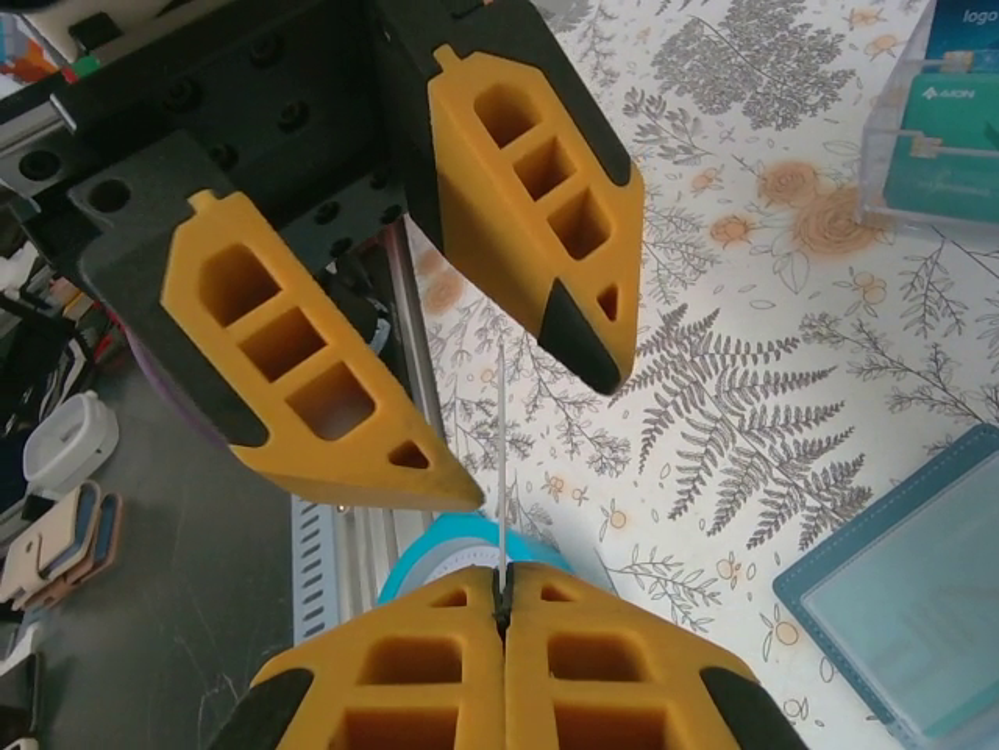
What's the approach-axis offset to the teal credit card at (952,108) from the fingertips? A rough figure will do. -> The approach-axis offset between the TCP and the teal credit card at (952,108) is 0.21 metres.
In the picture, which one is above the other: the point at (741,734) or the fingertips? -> The fingertips appear above the point at (741,734) in the picture.
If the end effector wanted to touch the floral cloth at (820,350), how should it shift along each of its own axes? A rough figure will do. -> The fingertips will meet the floral cloth at (820,350) after a gripper-frame move of 0.15 metres right, 0.05 metres down and 0.19 metres forward.
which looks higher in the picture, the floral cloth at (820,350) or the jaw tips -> The floral cloth at (820,350) is higher in the picture.
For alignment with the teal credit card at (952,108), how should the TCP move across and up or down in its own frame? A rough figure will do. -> The lateral and vertical move bringing the gripper in line with the teal credit card at (952,108) is 0.19 metres right and 0.06 metres up.
